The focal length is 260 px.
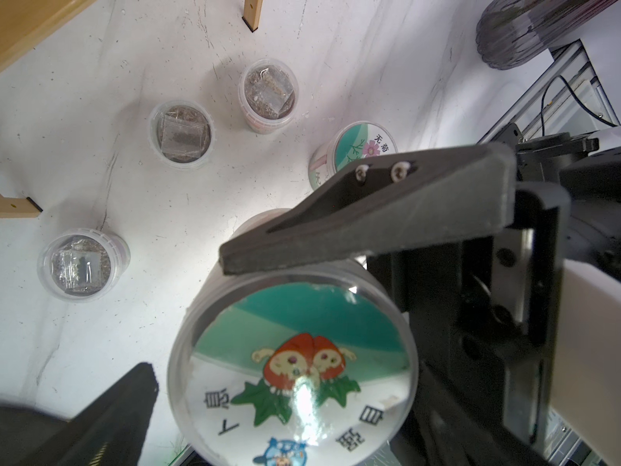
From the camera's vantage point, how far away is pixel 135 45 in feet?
0.965

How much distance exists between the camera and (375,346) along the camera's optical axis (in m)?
0.086

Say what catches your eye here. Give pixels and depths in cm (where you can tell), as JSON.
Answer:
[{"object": "labelled tub", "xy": [355, 149], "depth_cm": 29.7}, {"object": "clear seed container", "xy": [295, 362]}]

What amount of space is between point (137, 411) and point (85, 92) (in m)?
0.357

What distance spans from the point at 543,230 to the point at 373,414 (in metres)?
0.078

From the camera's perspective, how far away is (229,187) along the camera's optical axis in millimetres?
338

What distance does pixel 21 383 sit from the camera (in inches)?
10.92

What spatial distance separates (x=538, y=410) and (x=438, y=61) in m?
0.469

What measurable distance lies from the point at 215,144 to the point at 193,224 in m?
0.102

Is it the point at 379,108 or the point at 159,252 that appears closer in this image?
the point at 159,252

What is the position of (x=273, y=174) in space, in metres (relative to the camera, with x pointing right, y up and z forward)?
(-0.053, 0.075, 0.356)

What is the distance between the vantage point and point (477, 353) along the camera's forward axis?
0.320ft

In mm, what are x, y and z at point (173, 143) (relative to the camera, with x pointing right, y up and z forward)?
(-145, 88, 261)

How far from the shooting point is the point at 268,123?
11.24 inches

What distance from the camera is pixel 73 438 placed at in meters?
0.056

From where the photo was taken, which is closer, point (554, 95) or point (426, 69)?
point (426, 69)

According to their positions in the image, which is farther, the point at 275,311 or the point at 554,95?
the point at 554,95

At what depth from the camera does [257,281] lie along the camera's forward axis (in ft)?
0.249
